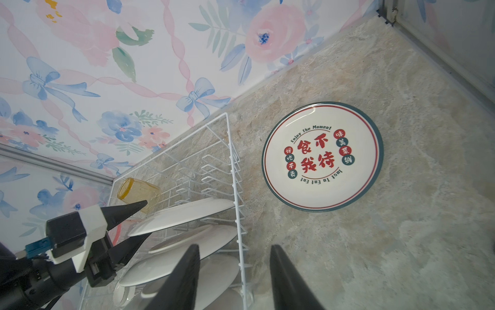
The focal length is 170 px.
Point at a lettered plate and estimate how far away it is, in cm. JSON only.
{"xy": [322, 159], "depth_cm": 31.5}
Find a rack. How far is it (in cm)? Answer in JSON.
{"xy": [195, 170], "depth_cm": 52.5}
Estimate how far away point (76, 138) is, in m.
0.652
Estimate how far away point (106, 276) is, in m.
0.240
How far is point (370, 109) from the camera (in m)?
0.305
